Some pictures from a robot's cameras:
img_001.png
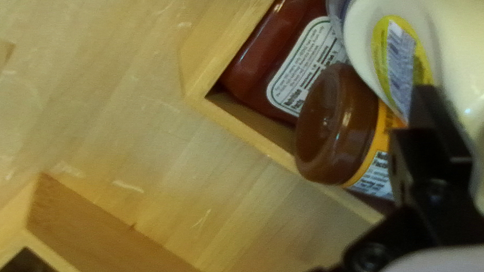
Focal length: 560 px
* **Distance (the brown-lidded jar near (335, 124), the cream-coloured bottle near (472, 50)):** 0.088m
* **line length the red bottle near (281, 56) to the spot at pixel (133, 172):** 0.143m
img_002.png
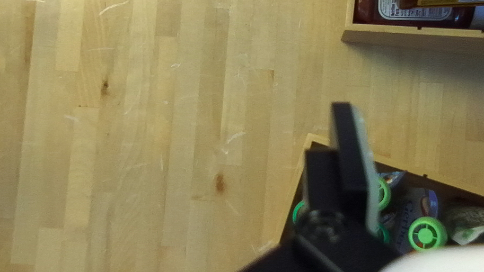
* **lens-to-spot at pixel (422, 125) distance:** 0.622m
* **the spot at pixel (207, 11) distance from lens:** 0.648m
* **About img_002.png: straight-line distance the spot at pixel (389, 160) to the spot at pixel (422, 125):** 0.061m
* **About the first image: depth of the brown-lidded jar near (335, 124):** 0.237m
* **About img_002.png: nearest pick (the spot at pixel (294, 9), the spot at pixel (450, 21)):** The spot at pixel (450, 21)
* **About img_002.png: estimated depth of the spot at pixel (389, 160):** 0.604m
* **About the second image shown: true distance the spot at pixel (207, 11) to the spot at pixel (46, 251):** 0.331m
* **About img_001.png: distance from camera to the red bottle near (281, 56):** 0.268m
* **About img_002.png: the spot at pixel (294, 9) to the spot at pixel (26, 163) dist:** 0.355m
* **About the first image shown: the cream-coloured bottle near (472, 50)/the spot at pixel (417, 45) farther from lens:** The spot at pixel (417, 45)
